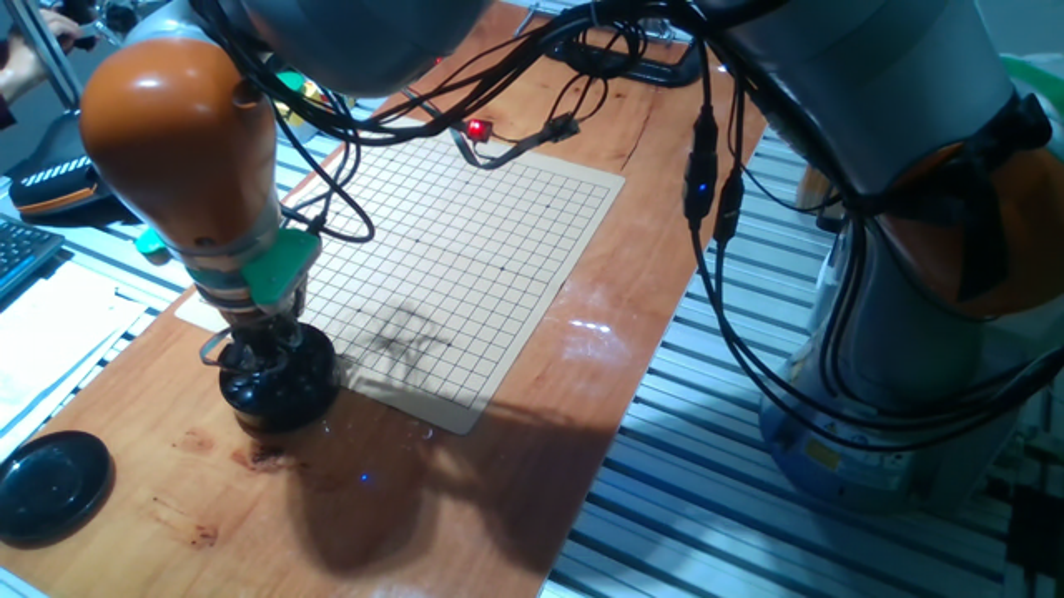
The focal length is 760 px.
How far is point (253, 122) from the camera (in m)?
0.549
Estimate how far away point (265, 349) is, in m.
0.839
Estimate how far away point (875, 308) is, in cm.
66.5
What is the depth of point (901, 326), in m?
0.656
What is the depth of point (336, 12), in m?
0.440
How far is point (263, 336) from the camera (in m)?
0.804
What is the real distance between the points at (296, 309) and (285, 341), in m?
0.054
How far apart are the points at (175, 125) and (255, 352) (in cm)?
38.2
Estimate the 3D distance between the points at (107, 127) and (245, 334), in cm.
31.6
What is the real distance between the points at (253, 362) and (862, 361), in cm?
59.7
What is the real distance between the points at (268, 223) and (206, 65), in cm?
15.2
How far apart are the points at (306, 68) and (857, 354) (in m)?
0.507
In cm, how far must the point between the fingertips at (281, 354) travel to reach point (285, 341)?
1.6
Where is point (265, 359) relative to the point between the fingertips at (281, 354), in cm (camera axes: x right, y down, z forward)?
-0.1, 0.2, -5.4
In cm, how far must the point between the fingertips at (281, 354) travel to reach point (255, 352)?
6.0
